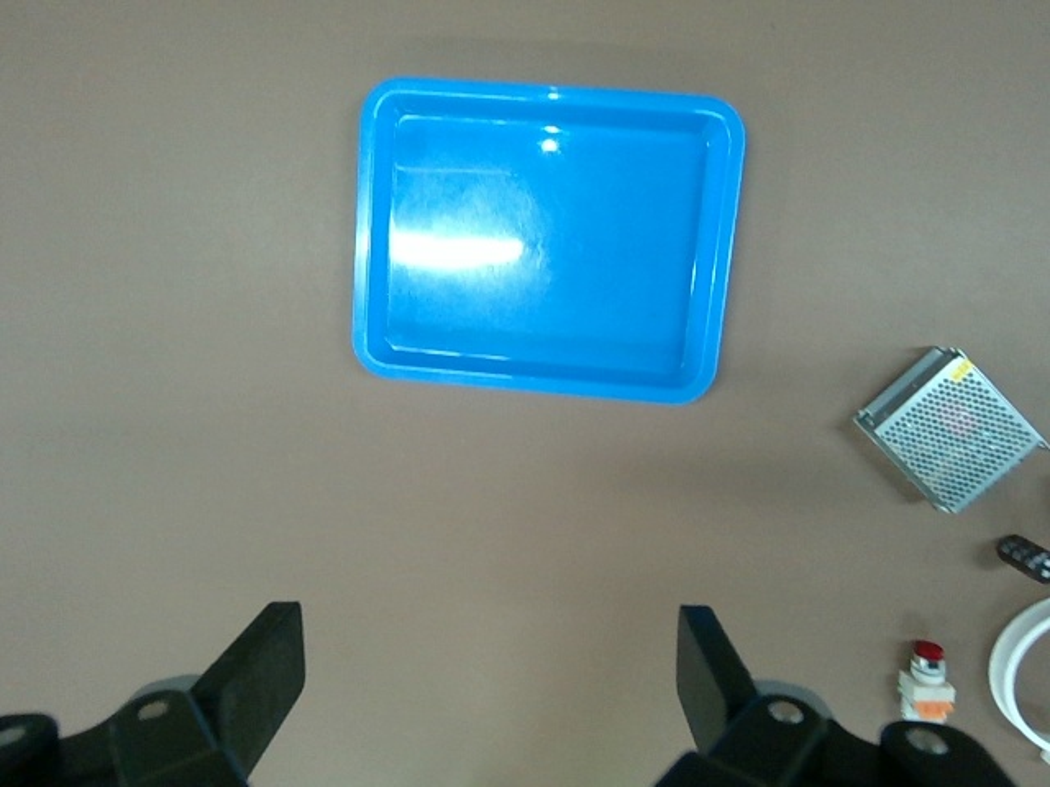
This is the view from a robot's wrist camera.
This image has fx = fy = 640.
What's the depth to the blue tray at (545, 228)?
0.585 m.

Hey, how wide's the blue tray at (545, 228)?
0.328 m.

